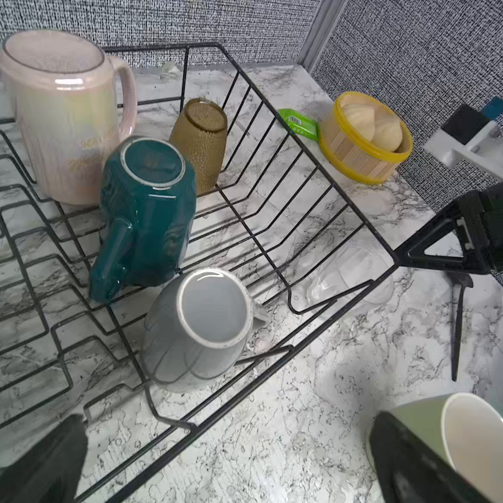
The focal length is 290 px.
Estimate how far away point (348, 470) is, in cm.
28.6
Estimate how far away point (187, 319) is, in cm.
17.7
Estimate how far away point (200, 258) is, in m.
0.338
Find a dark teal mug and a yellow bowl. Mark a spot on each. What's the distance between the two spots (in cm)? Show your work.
Dark teal mug: pixel (149, 182), depth ≈ 20.1 cm
Yellow bowl: pixel (359, 158), depth ≈ 48.3 cm
Gap across the image ≈ 30.0 cm
Depth gap = 48.3 - 20.1 = 28.2 cm
Straight-line distance = sqrt(gap across the image^2 + depth gap^2) = sqrt(30.0^2 + 28.2^2) = 41.2 cm
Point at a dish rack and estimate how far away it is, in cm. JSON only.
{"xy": [270, 207], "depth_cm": 41.5}
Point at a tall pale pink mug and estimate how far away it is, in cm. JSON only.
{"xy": [57, 72], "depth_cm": 21.2}
